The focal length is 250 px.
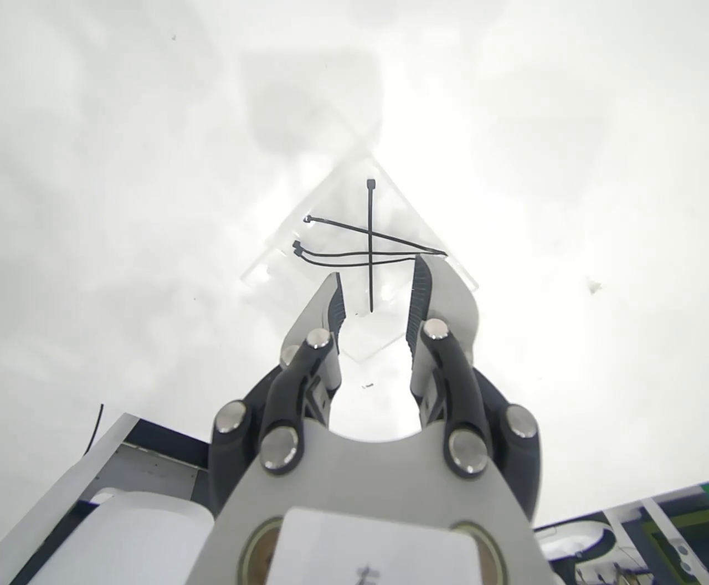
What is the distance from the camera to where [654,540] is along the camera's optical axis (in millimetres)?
1738

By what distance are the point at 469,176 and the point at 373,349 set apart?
0.495 ft

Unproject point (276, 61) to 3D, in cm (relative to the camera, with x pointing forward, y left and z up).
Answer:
(11.7, 4.7, 10.0)

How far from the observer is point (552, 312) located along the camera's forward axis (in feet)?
0.639

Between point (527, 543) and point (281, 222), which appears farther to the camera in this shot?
point (281, 222)

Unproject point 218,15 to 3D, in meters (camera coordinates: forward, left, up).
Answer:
(0.109, 0.070, 0.114)

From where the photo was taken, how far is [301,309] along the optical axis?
19.0cm

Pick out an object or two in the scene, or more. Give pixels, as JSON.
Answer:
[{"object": "clear tray", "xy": [405, 211]}]

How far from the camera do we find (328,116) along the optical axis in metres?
0.128

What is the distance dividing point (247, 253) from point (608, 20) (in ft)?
0.735

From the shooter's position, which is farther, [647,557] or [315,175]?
[647,557]

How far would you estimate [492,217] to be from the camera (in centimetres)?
15.6

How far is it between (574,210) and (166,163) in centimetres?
24.3

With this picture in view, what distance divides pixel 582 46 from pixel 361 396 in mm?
286

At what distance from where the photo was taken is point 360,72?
119mm

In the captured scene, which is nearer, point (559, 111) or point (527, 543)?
point (527, 543)

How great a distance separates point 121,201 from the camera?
0.147 metres

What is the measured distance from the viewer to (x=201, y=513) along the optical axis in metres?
0.306
